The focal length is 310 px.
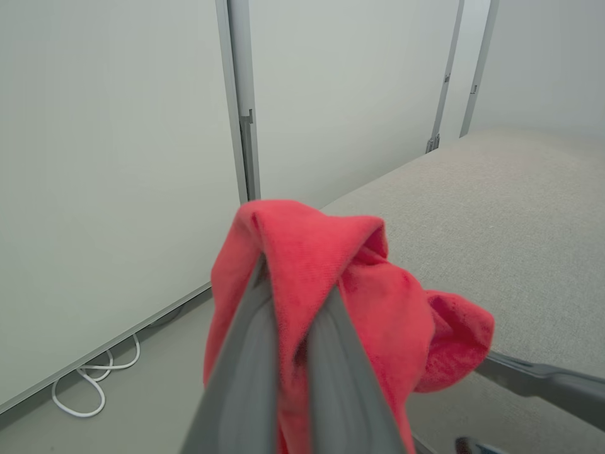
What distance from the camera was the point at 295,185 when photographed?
957 mm

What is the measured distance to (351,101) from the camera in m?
0.96

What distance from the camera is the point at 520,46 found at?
43.10 inches

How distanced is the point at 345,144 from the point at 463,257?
0.67 meters

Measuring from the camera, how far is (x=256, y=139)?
78.2cm

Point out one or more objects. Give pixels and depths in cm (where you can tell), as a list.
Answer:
- grey seat [525,209]: 56.6 cm
- red fabric [348,303]

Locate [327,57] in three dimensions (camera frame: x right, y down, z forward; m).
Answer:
(0.069, -0.464, 0.825)

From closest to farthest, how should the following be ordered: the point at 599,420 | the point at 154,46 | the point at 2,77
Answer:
the point at 599,420 → the point at 2,77 → the point at 154,46

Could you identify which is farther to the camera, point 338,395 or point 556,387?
point 556,387

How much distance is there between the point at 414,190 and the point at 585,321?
0.36m

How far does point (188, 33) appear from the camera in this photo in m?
0.57

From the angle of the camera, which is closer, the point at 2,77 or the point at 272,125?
the point at 2,77

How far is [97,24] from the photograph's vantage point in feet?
1.52

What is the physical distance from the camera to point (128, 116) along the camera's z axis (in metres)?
0.55

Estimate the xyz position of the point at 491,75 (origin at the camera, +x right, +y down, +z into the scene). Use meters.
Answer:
(0.765, -0.610, 1.213)

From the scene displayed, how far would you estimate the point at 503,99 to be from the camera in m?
1.22

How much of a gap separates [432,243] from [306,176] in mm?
547

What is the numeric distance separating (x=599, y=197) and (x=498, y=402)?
525 mm
